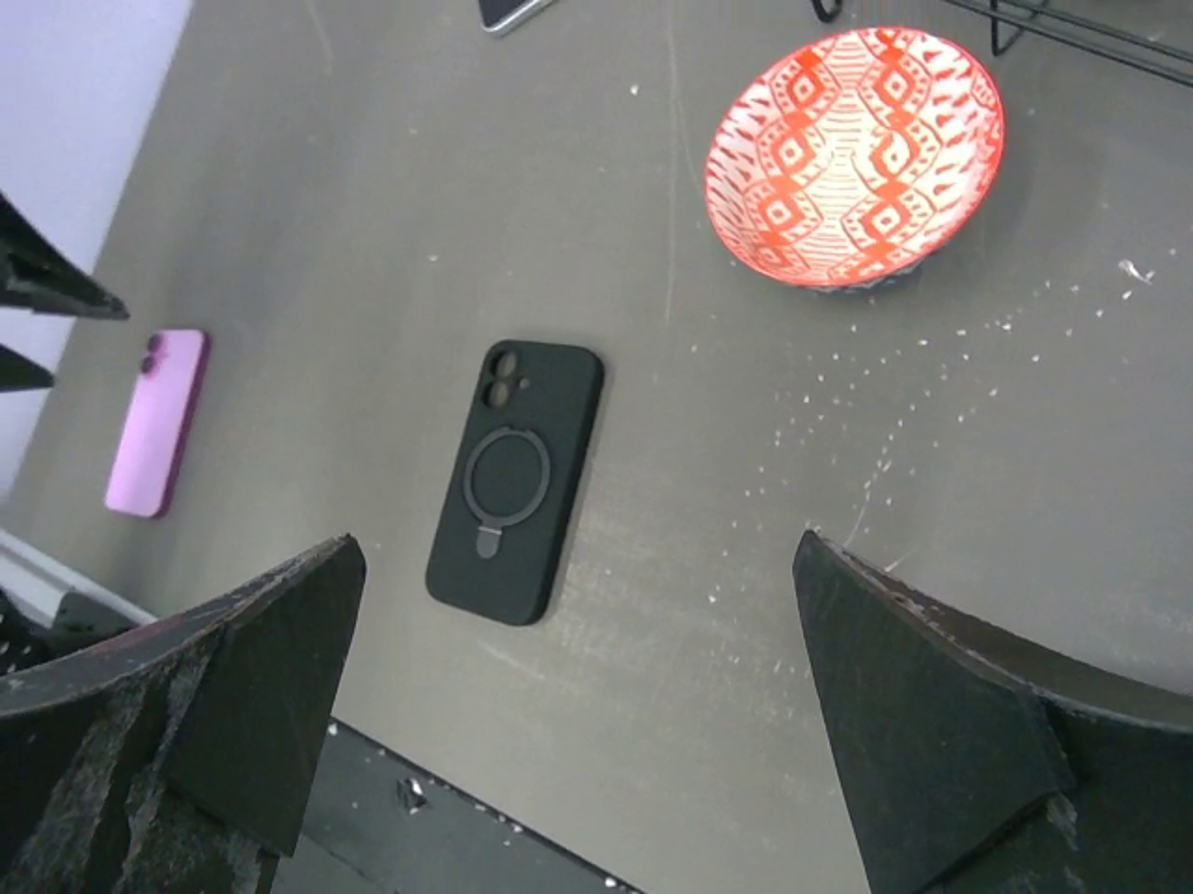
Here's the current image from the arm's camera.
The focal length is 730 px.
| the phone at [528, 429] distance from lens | 0.39 m. |
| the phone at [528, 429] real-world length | 0.15 m. |
